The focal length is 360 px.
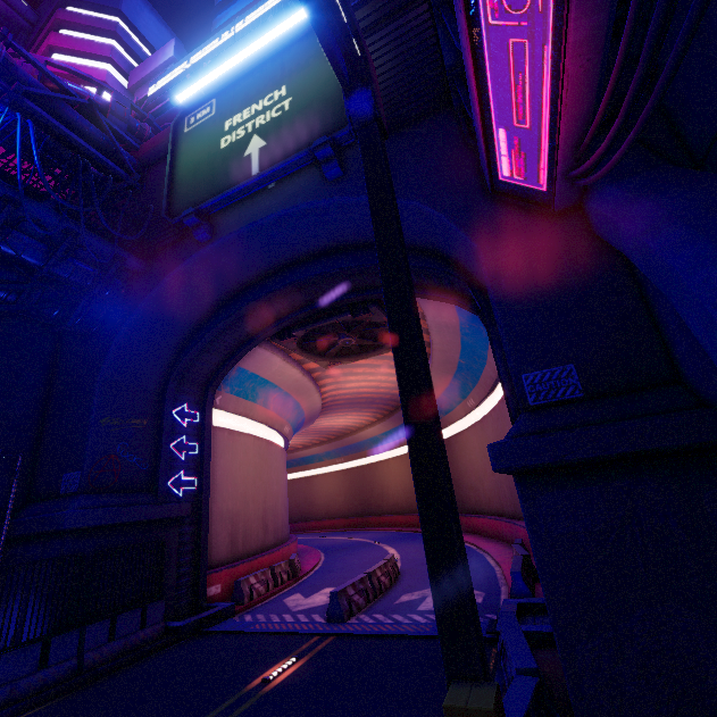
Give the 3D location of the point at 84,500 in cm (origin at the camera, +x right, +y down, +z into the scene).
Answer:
(-857, 444, 1137)

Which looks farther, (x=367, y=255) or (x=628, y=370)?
(x=367, y=255)

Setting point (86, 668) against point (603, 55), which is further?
point (86, 668)

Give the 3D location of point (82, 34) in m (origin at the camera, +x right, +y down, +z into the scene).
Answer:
(-18.20, -21.35, 23.91)

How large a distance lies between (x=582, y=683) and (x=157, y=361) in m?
15.4

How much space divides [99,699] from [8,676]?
2.09m

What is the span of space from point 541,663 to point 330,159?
41.9ft

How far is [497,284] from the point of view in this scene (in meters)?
7.73

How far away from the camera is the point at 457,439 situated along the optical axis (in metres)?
30.6

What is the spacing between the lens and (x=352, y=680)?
766cm

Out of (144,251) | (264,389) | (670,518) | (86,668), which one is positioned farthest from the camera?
(264,389)

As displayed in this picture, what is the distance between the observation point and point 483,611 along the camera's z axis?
10807 mm

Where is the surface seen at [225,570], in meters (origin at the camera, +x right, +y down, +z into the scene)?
(-5.80, 9.28, 15.88)

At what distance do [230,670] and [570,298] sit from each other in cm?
1151

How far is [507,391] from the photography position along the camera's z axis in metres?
9.46

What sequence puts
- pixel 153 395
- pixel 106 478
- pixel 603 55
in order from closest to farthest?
pixel 603 55, pixel 106 478, pixel 153 395

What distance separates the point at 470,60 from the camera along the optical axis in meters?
5.57

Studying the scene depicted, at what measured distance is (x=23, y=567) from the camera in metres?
10.9

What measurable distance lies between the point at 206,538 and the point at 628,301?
16.3 metres

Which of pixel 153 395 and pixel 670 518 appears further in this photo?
pixel 153 395

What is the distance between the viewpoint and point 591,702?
5032 millimetres

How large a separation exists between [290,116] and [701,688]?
15.1 meters

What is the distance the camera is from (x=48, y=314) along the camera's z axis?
12427mm
